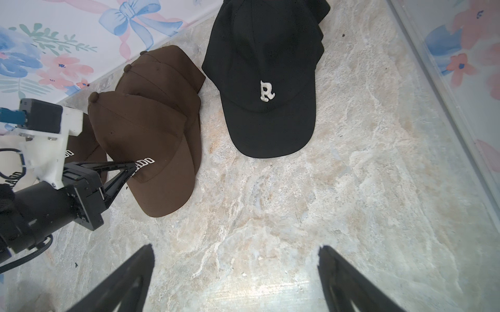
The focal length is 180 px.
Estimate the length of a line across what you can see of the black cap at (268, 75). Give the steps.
Real size ≈ 21.5 cm
Opposite edges: (202, 67), (314, 82)
Size in the image = sqrt((314 - 202)^2 + (82 - 67)^2) = 113 px
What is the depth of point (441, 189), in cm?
26.5
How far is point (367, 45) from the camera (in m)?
0.32
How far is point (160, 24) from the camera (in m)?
0.43
